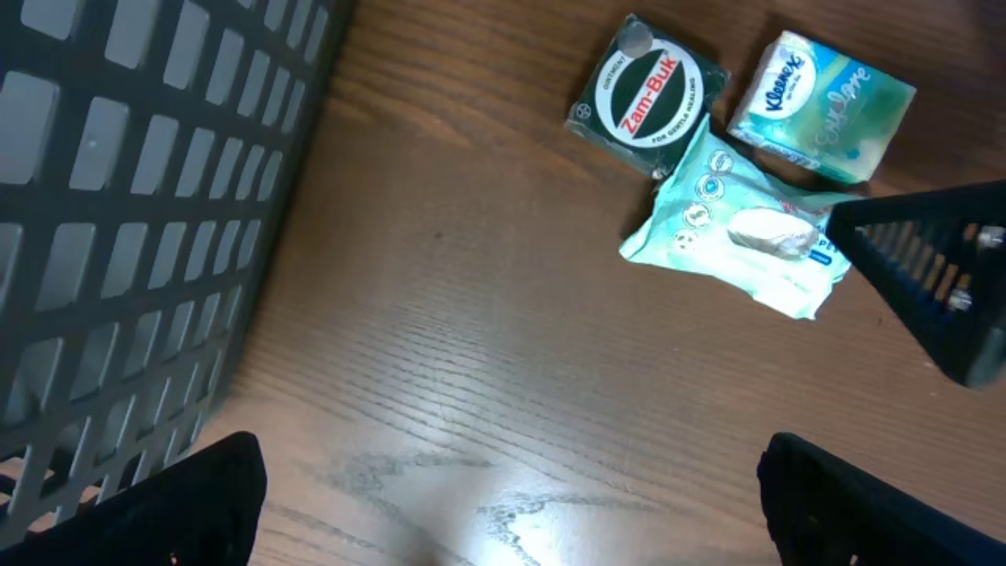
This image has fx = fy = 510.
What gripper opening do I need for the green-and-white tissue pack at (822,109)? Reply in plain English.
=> For the green-and-white tissue pack at (822,109), the width is 75 mm.
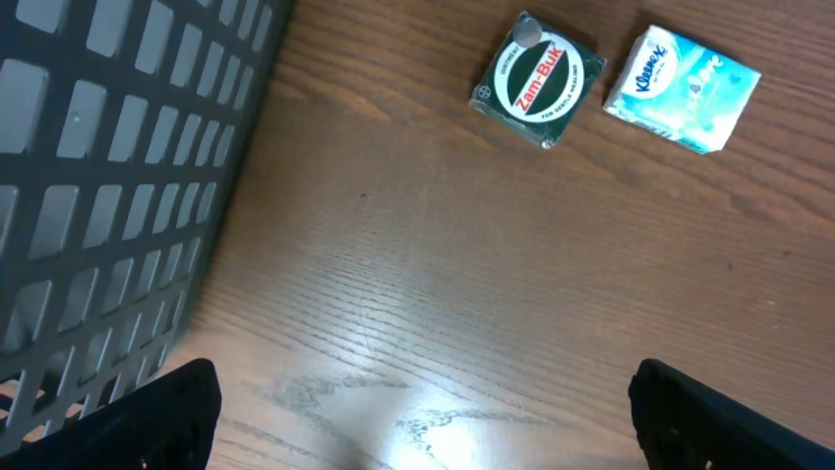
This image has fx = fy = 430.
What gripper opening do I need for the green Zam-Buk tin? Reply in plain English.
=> For the green Zam-Buk tin, the width is 60 mm.
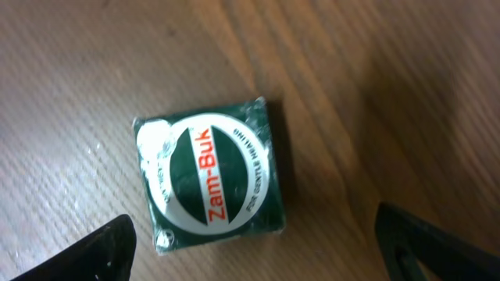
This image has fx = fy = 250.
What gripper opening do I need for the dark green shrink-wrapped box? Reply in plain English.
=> For the dark green shrink-wrapped box, the width is 60 mm.
